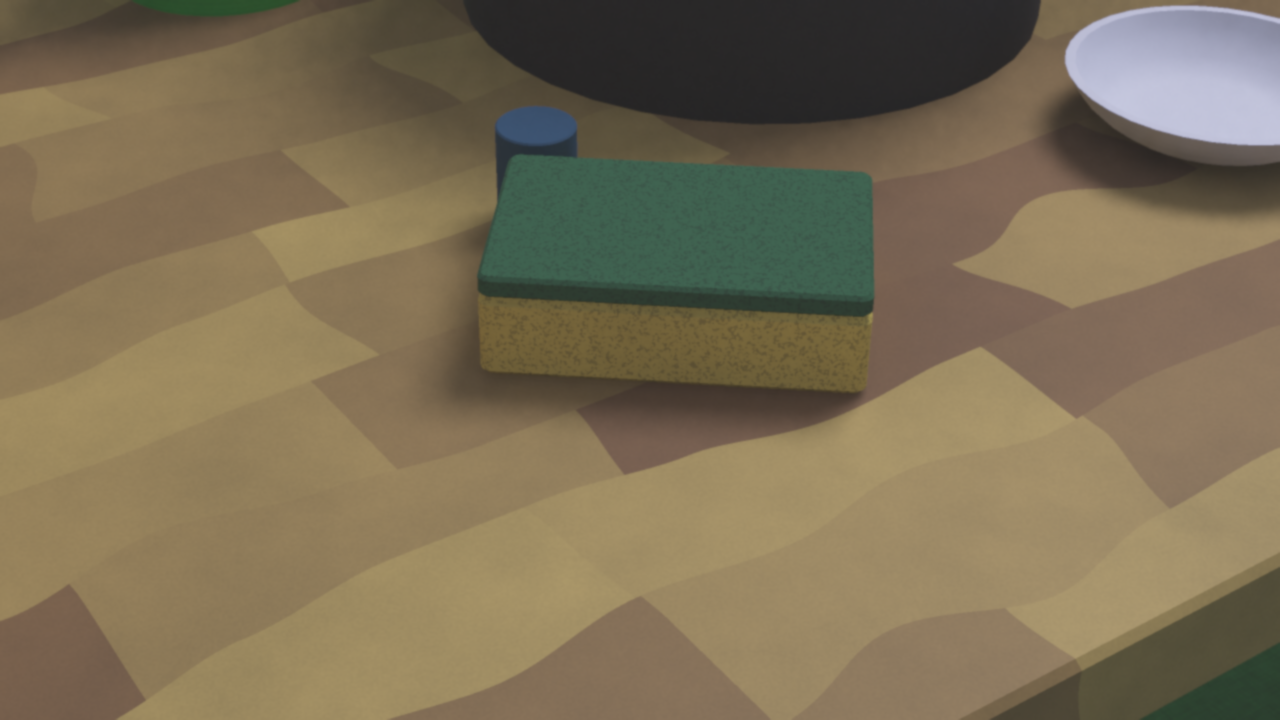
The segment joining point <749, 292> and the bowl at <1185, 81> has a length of 21.6 centimeters.
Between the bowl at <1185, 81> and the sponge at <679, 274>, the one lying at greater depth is the bowl.
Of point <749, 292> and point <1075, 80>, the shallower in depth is point <749, 292>.
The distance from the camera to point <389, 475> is 47.9 centimeters.
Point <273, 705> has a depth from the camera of 41.7 centimeters.
